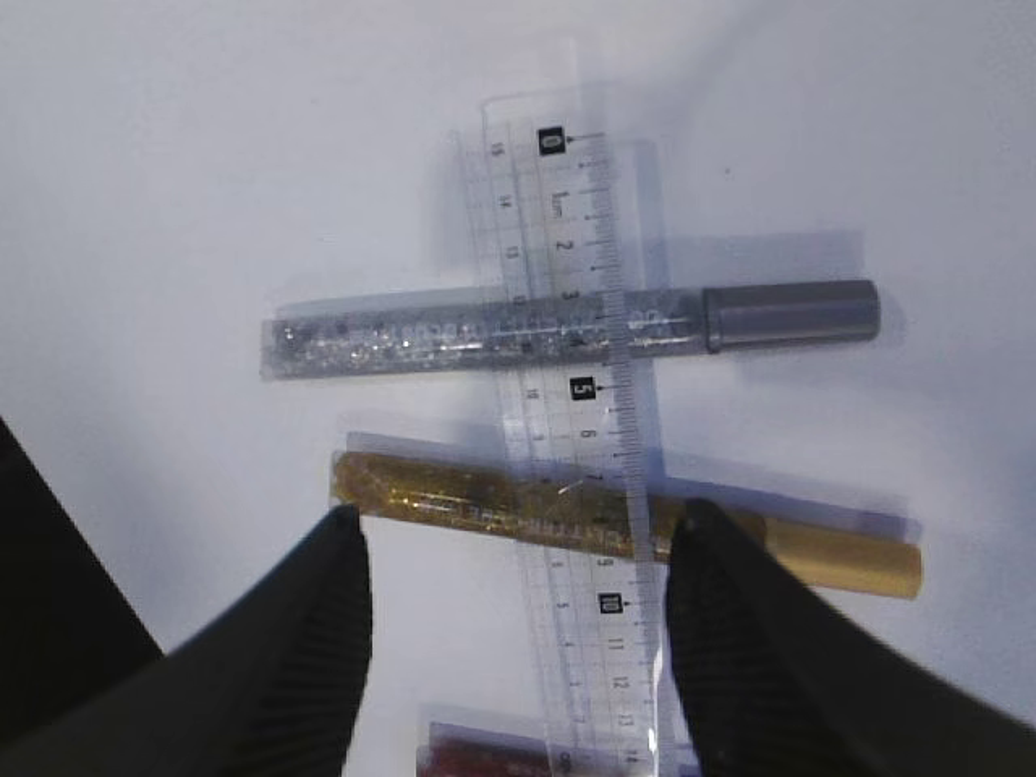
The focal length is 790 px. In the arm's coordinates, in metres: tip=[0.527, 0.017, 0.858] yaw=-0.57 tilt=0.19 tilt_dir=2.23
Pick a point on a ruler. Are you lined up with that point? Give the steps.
Ruler: pixel (541, 162)
Where the gripper would land: (556, 380)
Error right in the image ≈ -0.006 m
Error up in the image ≈ 0.046 m
Image right, in the arm's axes = (cos(yaw), sin(yaw)) = (cos(-0.57), sin(-0.57)) = (0.842, -0.540)
Image up, in the arm's axes = (-sin(yaw), cos(yaw)) = (0.540, 0.842)
Move = error right × image right + error up × image up = -0.006 × (0.842, -0.540) + 0.046 × (0.540, 0.842) = (0.020, 0.042) m
Goal = tip + move = (0.527, 0.017) + (0.020, 0.042) = (0.547, 0.059) m
Length of the move = √(0.020² + 0.042²) = 0.047 m
Lined up (within 0.02 m)? 0.047 ≥ 0.02, so no
